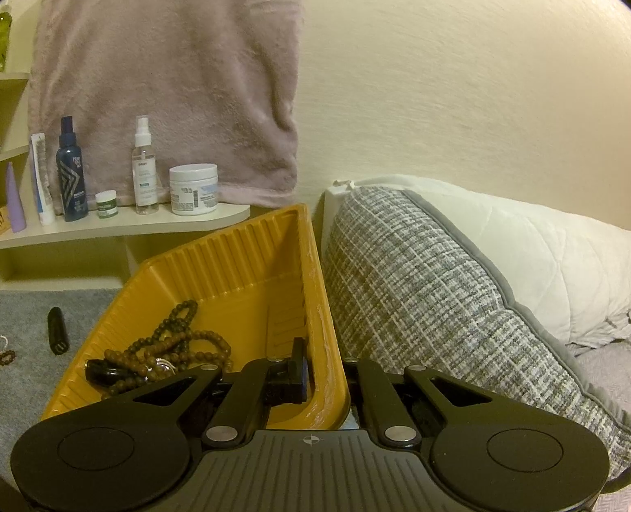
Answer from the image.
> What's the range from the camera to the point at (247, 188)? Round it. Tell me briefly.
16 inches or so.
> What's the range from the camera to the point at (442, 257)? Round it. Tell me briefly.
Estimated at 9 inches.
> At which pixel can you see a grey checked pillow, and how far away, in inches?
(426, 300), 8 inches
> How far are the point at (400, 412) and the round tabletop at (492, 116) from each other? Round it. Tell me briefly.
I'd need a view that shows the round tabletop, and this one doesn't.
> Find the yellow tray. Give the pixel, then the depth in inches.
(246, 256), 13 inches
